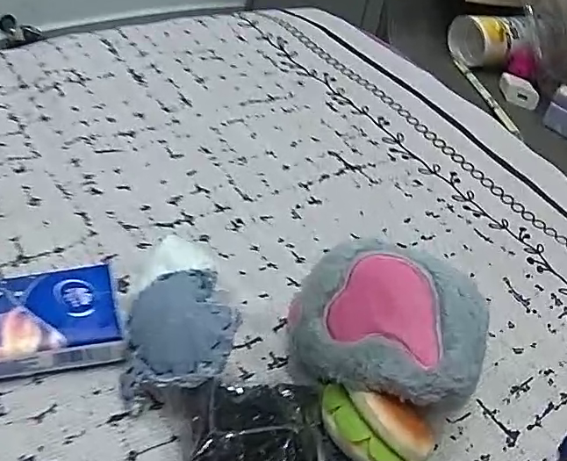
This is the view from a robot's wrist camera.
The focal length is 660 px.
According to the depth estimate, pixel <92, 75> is 0.52 m from the camera.
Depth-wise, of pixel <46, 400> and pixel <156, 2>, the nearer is pixel <46, 400>.
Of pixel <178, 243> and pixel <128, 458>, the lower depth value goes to pixel <128, 458>.
